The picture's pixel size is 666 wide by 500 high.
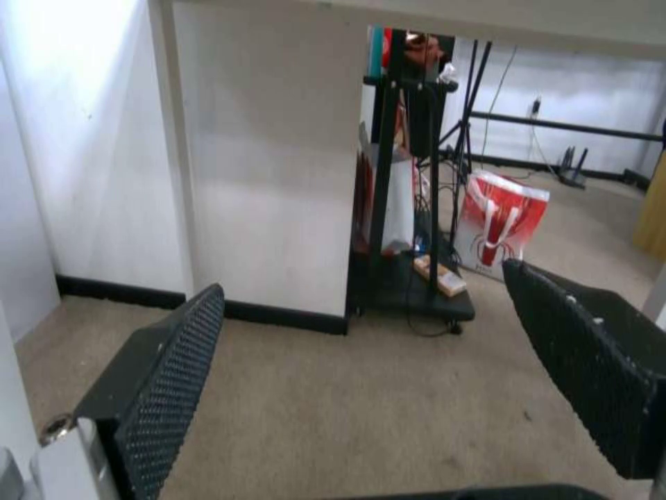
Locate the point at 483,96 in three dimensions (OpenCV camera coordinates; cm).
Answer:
(118.0, -94.7, 263.8)

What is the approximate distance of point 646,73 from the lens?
2.492 metres

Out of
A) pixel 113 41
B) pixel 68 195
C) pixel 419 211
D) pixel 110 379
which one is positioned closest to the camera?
pixel 110 379

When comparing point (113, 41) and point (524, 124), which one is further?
point (524, 124)

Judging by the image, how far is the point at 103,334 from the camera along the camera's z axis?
93.2 centimetres

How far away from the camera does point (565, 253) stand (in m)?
1.628

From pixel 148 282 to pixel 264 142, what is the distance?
1.634ft

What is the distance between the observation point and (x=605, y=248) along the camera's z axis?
1.722 metres

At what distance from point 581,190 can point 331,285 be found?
241.8 cm

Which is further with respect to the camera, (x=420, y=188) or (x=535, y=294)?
(x=420, y=188)

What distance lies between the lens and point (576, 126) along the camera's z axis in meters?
2.401

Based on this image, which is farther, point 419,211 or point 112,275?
point 419,211

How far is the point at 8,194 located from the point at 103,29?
1.277ft

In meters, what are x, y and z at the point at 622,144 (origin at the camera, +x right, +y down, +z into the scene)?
(2.282, -0.677, 2.644)

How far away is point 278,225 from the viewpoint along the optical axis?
0.916 metres

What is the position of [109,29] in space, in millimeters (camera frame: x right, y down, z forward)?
(-520, -398, 771)

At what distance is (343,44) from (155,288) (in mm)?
749

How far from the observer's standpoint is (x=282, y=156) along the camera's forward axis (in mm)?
850

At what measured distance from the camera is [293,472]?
693mm

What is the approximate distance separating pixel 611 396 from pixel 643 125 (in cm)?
355.5

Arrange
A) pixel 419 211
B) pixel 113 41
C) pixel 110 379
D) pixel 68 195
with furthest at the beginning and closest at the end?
pixel 419 211, pixel 68 195, pixel 113 41, pixel 110 379

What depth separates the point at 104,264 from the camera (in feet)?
3.263

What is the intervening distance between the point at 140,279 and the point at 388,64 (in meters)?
0.848
